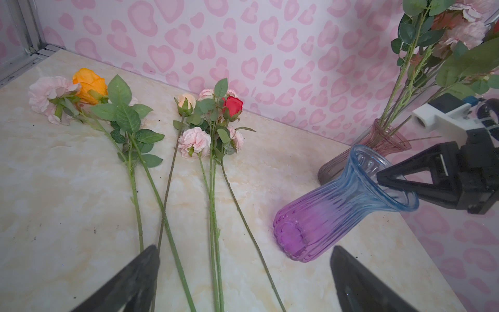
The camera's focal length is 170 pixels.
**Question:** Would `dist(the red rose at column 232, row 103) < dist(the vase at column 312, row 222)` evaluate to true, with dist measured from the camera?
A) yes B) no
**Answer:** B

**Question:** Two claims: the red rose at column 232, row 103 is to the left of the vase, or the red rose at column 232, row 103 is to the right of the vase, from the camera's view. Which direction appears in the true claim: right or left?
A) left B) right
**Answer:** A

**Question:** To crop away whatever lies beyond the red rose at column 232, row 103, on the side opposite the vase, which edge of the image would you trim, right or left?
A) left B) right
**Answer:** A

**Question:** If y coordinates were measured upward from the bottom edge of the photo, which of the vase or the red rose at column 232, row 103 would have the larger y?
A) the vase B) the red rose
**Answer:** B

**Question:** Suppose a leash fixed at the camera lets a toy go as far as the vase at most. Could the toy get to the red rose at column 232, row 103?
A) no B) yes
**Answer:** A

